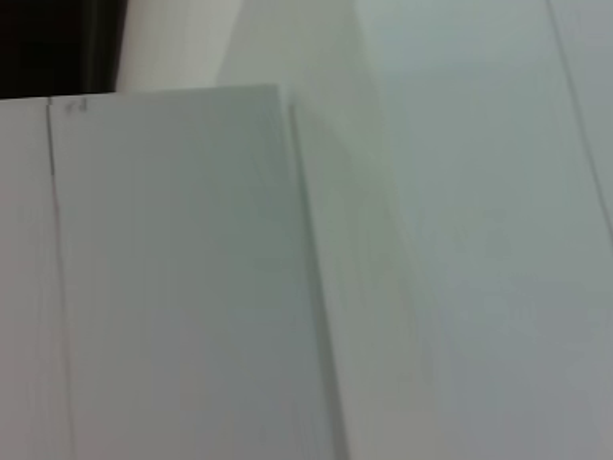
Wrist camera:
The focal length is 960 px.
camera depth of the point at 460,174:
0.91 meters.
farther from viewpoint the point at 274,38 vs the point at 510,234:
The point at 274,38.
distance between the point at 301,16 and the point at 510,234:
0.67 meters.
